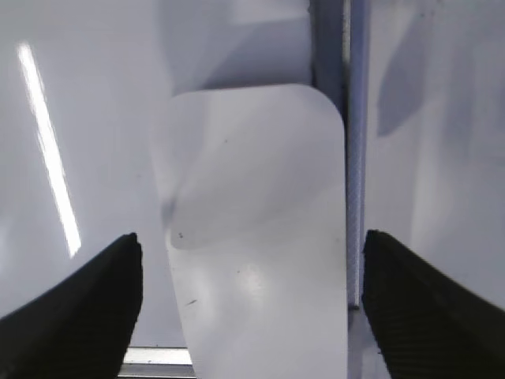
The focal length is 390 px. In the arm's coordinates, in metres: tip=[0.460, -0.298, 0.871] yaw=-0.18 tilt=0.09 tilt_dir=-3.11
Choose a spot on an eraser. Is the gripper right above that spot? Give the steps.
Eraser: at (256, 229)
Going straight down, the gripper lands at: (252, 237)
Offset right in the image ≈ 0.001 m
Offset up in the image ≈ 0.003 m
Image right, in the arm's axes = (cos(yaw), sin(yaw)) = (cos(-0.18), sin(-0.18)) = (0.984, -0.179)
Image up, in the arm's axes = (-sin(yaw), cos(yaw)) = (0.179, 0.984)
Move = offset right × image right + offset up × image up = 0.001 × (0.984, -0.179) + 0.003 × (0.179, 0.984) = (0.002, 0.003) m
New position = tip + move = (0.460, -0.298) + (0.002, 0.003) = (0.462, -0.295) m
Length of the move = √(0.002² + 0.003²) = 0.004 m
Lined up (within 0.02 m)? 0.004 < 0.02, so yes
